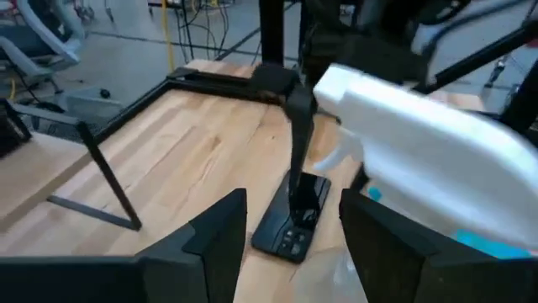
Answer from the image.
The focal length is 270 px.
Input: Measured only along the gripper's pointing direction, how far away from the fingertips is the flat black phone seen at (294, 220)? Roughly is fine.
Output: The flat black phone seen at (294, 220) is 236mm ahead.
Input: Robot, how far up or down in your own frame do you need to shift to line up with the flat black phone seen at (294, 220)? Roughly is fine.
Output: Estimate: 167mm down.
